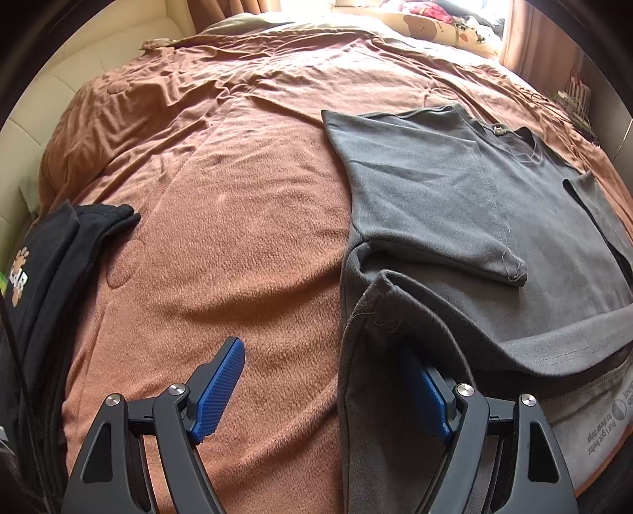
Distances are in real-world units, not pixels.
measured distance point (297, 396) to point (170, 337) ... 0.10 metres.
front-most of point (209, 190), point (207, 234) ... Point (207, 234).
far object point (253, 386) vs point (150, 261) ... Point (150, 261).
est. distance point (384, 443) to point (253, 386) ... 0.08 metres.
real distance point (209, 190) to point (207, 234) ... 0.06 metres.
